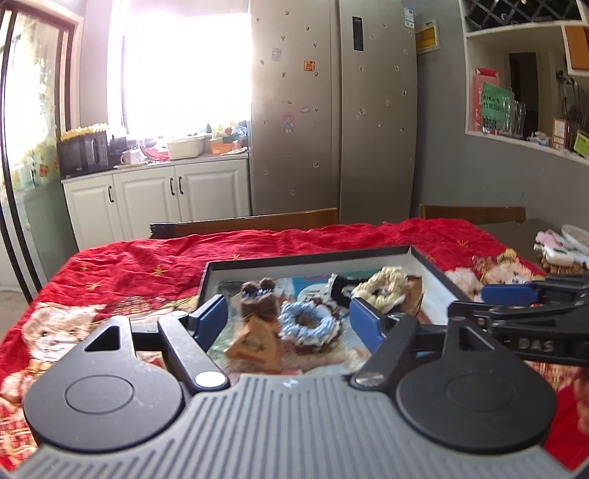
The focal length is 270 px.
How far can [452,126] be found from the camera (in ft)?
3.759

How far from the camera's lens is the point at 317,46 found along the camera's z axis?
1.096 m

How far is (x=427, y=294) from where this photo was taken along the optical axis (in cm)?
34.5

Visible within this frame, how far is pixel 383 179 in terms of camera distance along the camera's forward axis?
1.417 m

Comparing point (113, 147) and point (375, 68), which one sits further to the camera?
point (113, 147)

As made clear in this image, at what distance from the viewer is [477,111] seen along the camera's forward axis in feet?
3.140

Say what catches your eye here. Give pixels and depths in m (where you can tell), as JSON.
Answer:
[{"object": "shallow black-rimmed tray", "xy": [306, 258], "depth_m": 0.394}, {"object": "blue scrunchie", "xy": [309, 324]}, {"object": "cream scrunchie", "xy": [383, 286], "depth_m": 0.309}]

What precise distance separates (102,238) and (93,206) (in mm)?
240

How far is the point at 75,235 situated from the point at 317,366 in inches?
82.14

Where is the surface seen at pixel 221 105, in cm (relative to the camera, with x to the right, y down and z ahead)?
(-52.9, -95.9, 184.5)

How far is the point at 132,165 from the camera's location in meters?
1.504

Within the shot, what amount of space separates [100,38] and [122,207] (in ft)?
4.702

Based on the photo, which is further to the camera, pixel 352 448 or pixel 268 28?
pixel 268 28

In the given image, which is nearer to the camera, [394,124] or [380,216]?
[394,124]

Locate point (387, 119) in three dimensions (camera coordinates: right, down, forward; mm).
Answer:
(506, -604, 1300)

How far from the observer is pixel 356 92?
1.220 metres

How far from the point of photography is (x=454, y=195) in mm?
1216

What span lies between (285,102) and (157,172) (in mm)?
906
